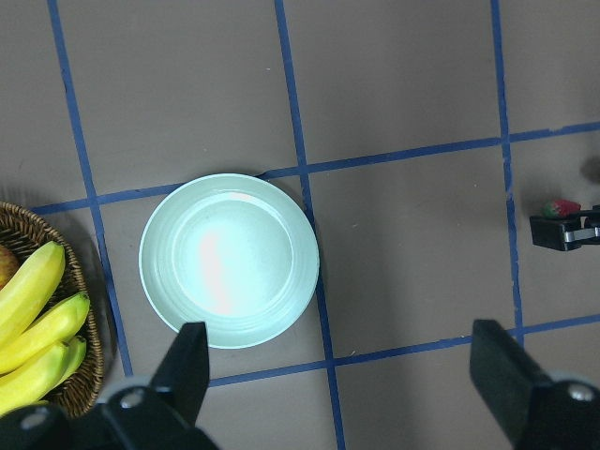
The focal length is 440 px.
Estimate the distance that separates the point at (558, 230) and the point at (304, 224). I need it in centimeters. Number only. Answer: 25.6
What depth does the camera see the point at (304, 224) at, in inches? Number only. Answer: 19.0
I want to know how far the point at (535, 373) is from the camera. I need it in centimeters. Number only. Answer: 10.9
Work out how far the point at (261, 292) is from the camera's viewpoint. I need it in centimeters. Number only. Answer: 50.8
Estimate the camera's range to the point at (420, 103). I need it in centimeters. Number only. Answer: 49.5
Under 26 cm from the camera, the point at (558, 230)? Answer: no
